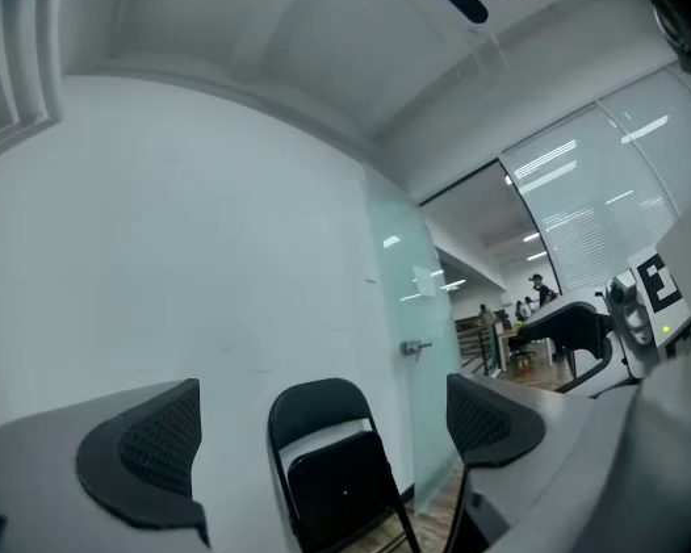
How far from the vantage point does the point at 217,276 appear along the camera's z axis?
2.055ft

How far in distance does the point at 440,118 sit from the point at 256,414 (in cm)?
287.5

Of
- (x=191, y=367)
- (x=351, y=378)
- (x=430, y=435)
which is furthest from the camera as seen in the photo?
(x=430, y=435)

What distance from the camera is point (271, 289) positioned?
2.468 feet

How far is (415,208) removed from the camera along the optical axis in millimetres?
1875

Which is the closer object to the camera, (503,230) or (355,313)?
(355,313)

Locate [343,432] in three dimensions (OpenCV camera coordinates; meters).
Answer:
(0.004, 0.652, 0.696)

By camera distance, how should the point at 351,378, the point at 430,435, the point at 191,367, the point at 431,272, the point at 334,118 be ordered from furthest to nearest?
1. the point at 334,118
2. the point at 431,272
3. the point at 430,435
4. the point at 351,378
5. the point at 191,367

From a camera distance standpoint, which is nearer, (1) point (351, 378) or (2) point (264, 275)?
(2) point (264, 275)

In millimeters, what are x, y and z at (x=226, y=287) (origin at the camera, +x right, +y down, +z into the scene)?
(-425, 36, 637)

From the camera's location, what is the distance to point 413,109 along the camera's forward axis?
6.400ft

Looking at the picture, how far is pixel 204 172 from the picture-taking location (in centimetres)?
69.4

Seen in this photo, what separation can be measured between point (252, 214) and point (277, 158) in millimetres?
462

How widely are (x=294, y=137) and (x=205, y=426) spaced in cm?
162.2

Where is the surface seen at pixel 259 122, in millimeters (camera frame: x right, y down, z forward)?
(-520, -986, 1013)

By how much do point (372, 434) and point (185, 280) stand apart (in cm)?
91.8

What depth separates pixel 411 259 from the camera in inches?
56.75

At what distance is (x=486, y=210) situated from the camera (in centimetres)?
426.7

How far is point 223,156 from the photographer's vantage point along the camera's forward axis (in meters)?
0.782

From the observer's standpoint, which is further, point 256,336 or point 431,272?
point 431,272

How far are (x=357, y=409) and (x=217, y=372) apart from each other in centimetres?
57.5

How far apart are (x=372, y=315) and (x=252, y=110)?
1516 mm

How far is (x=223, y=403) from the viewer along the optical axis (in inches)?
19.64
